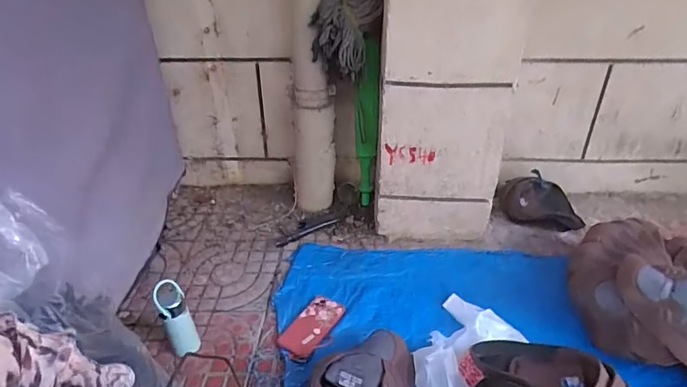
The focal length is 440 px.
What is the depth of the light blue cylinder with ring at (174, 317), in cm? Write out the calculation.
Edge pixels: (162, 279), (188, 353)
True size across the view ≈ 15.5 cm
Size in pixels = √((188 - 162)² + (353 - 279)²) = 78 px
Depth = focal length × true size / size in pixels = 440 × 15.5 / 78 = 87.4 cm
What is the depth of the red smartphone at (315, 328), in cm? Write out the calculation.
Edge pixels: (338, 302), (290, 357)
True size across the view ≈ 15.6 cm
Size in pixels = √((338 - 290)² + (357 - 302)²) = 73 px
Depth = focal length × true size / size in pixels = 440 × 15.6 / 73 = 94.0 cm
